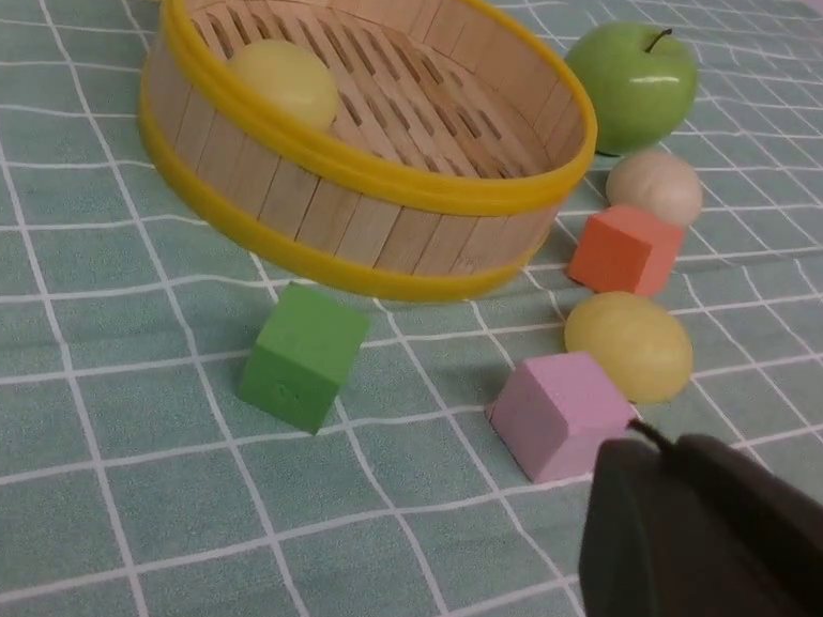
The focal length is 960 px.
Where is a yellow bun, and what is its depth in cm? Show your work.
Position in the image: (622, 327)
Opposite edges: (582, 302), (685, 385)
Size in the image = √((685 - 582)² + (385 - 302)²) = 132 px
True size ≈ 5.4 cm
Distance from the camera = focal length × true size / size in the image = 960 × 5.4 / 132 = 39.3 cm
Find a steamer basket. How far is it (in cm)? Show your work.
Position in the image: (398, 206)
Opposite edges: (161, 21), (553, 218)
Size in the image = √((553 - 161)² + (218 - 21)²) = 439 px
True size ≈ 19.6 cm
Distance from the camera = focal length × true size / size in the image = 960 × 19.6 / 439 = 42.9 cm
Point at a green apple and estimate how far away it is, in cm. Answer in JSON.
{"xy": [631, 62], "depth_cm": 54.1}
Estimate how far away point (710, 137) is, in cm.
68.1
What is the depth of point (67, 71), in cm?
47.3
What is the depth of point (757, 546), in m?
0.092
